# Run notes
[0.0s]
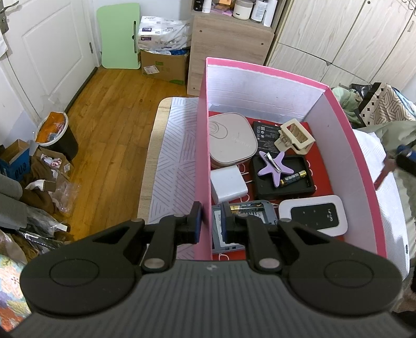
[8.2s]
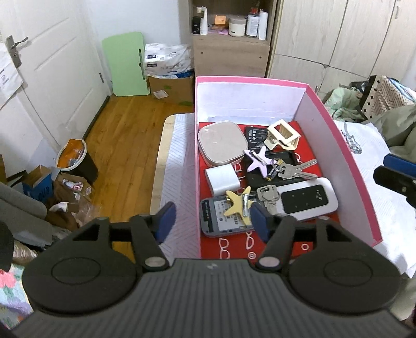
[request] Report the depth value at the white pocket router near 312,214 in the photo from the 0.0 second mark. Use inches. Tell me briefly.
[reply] That's 8.5 in.
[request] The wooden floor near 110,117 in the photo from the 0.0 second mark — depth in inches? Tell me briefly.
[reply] Looks like 43.9 in.
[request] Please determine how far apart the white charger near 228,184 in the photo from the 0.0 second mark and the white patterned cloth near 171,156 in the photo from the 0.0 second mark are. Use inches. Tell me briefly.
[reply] They're about 3.7 in apart.
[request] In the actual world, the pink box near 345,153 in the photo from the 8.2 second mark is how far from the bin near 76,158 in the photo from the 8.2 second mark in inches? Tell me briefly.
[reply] That's roughly 44.7 in.
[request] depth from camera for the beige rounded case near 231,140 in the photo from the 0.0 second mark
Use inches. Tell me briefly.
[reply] Roughly 9.9 in from the viewpoint.
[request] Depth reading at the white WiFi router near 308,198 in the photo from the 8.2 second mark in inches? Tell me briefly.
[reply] I'd say 9.3 in.
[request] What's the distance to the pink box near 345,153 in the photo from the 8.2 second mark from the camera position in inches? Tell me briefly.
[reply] I'd estimate 8.5 in.
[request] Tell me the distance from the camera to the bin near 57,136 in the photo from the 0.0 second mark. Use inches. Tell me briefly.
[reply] I'd estimate 29.4 in.
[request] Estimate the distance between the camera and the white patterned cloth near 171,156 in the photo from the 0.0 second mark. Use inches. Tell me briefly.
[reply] Roughly 10.8 in from the viewpoint.
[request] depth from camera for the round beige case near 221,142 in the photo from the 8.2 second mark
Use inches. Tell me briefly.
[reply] Its depth is about 11.8 in.
